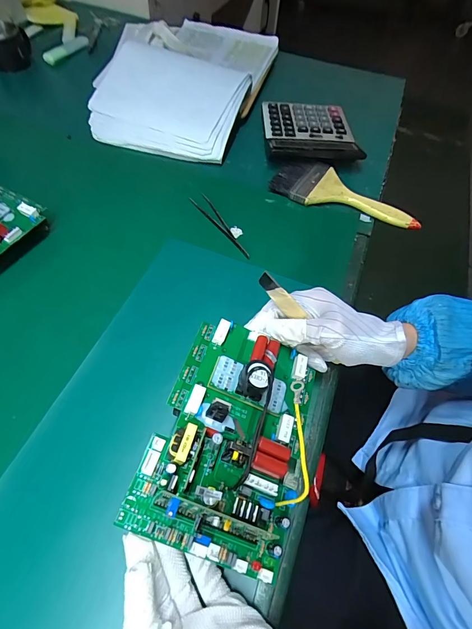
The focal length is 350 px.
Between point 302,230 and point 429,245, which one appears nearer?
point 302,230

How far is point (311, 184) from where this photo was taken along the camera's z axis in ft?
1.66

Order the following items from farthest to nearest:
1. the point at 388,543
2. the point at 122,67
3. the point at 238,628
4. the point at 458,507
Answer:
the point at 122,67, the point at 388,543, the point at 458,507, the point at 238,628

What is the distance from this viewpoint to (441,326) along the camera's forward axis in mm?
326

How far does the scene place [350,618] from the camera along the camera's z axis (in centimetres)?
33.7

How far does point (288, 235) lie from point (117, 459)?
334mm

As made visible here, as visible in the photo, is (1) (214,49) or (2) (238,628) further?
(1) (214,49)

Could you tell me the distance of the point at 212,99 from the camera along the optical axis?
558 mm

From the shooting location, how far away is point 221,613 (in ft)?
0.74

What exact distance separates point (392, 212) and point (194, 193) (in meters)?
0.28

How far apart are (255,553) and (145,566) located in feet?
0.25

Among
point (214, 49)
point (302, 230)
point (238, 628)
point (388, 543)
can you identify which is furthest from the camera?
point (214, 49)

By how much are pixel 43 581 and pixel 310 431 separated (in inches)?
9.58

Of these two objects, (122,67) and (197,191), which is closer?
(197,191)

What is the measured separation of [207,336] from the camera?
31.1 centimetres

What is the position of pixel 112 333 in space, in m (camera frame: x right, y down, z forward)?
(-0.137, 0.021, 0.383)

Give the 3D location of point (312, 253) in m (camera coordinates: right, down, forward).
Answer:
(0.098, -0.078, 0.444)

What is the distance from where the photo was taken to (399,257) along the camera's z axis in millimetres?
1302

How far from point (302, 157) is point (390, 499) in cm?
46.3

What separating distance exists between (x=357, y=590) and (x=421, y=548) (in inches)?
3.19

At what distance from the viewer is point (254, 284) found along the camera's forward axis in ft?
1.33

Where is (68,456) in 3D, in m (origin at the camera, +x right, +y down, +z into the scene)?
(-0.156, 0.132, 0.321)

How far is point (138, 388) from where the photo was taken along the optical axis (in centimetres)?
36.8
